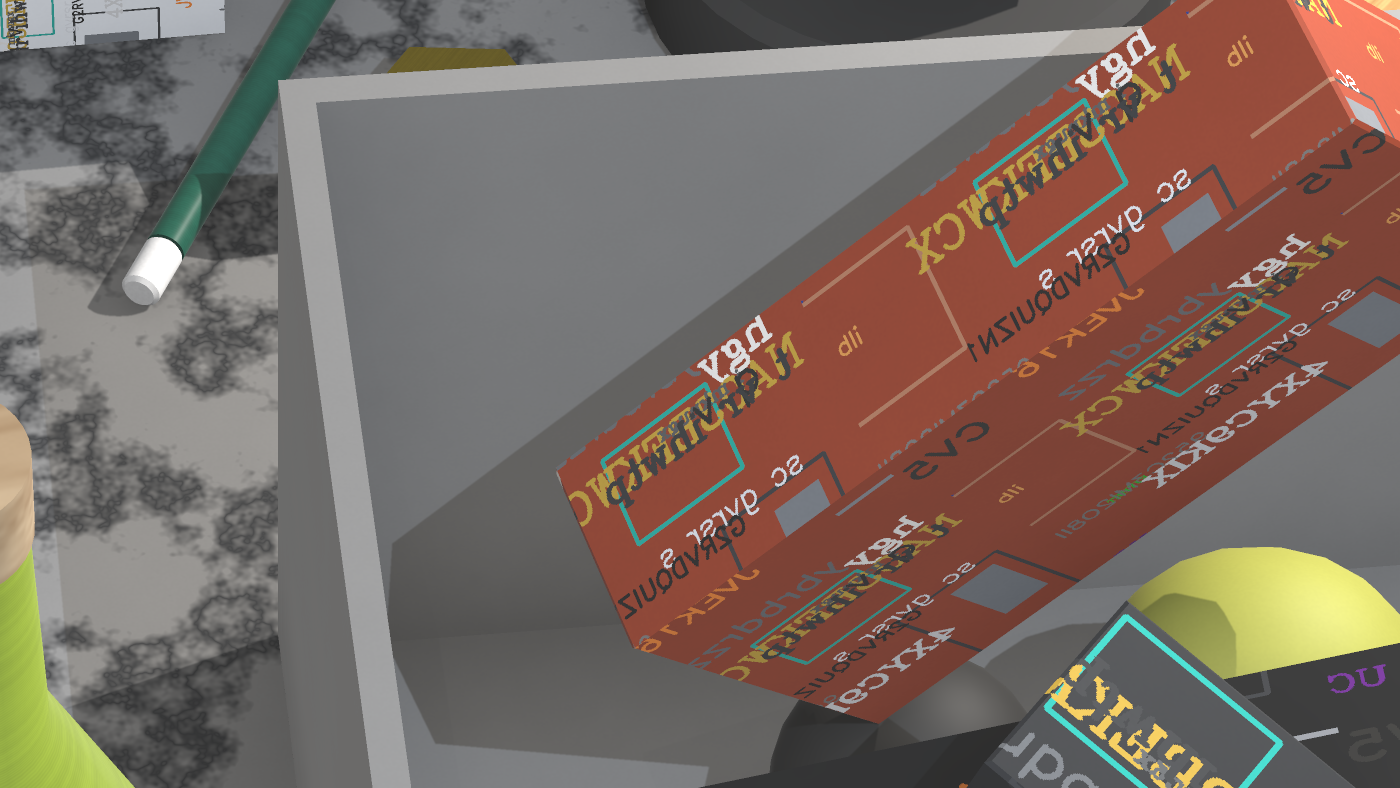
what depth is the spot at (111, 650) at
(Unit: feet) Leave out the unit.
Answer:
4.2
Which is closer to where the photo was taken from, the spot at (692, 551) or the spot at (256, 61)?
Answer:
spot at (692, 551)
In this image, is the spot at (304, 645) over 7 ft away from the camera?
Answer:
No.
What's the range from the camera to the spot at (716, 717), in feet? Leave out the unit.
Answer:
4.2
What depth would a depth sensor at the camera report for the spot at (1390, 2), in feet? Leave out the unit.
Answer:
4.7
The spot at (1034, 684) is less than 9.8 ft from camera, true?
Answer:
Yes.
